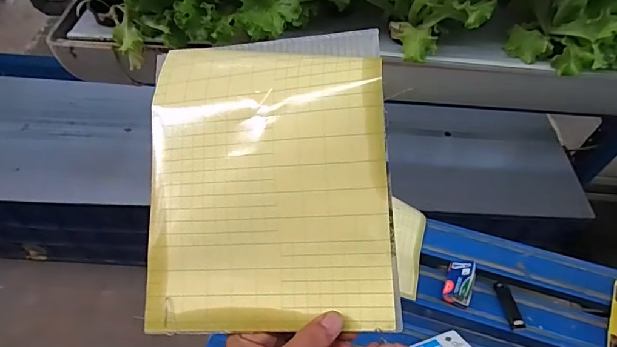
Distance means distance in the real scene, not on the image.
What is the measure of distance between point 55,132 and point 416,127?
122.0 centimetres

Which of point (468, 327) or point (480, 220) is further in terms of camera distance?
point (480, 220)

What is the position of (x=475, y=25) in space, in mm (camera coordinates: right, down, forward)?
(248, -221, 628)

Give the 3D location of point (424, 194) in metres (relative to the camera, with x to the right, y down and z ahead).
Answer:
(0.361, 0.066, 1.300)

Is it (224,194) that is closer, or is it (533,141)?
(224,194)

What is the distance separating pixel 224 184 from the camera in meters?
0.329

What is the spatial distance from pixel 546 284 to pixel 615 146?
36.21 inches

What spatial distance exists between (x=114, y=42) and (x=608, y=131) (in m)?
1.451

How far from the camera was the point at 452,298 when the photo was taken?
0.682 m

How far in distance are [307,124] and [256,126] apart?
42 mm

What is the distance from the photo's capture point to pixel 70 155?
4.498 feet

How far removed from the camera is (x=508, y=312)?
676mm

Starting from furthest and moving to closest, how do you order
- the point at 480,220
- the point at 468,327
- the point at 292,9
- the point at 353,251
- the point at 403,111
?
the point at 403,111 > the point at 480,220 > the point at 468,327 > the point at 292,9 > the point at 353,251

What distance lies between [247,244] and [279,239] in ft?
0.084

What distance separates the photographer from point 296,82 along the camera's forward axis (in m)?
0.325

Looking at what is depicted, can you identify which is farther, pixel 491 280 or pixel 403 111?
pixel 403 111

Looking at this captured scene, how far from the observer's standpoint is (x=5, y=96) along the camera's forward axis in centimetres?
130.7

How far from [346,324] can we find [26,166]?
4.393 feet

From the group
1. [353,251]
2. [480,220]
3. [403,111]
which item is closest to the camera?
[353,251]

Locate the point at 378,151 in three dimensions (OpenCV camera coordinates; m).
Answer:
(0.052, -0.016, 0.309)

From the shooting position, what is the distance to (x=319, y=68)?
32.3 cm

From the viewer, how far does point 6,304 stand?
142.7 cm

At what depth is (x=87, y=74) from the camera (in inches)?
28.01
